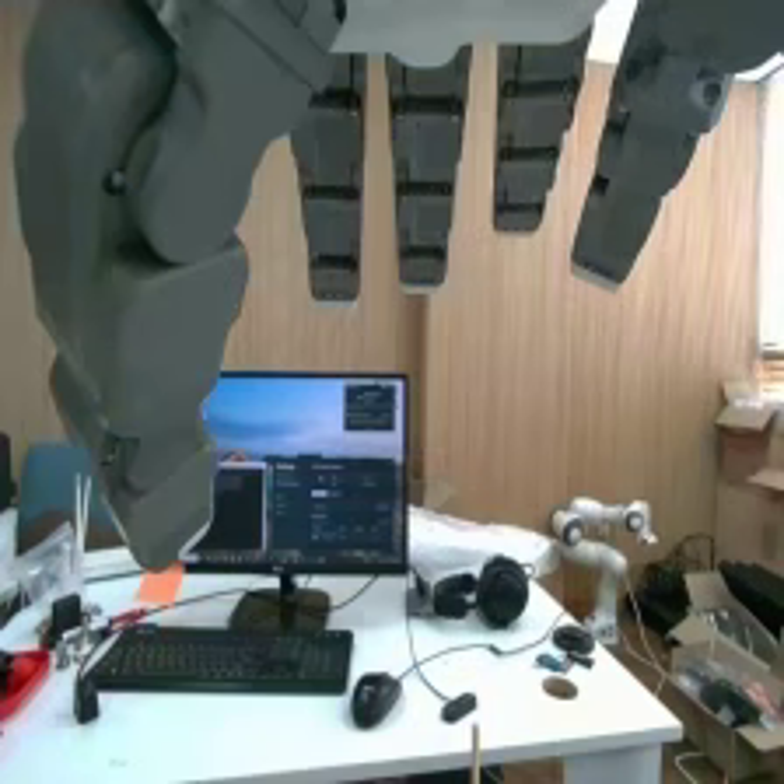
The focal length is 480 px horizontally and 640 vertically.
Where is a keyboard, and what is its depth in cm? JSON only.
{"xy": [145, 656], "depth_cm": 85.5}
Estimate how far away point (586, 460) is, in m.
2.87
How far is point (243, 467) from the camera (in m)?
1.03
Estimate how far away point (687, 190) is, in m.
2.98
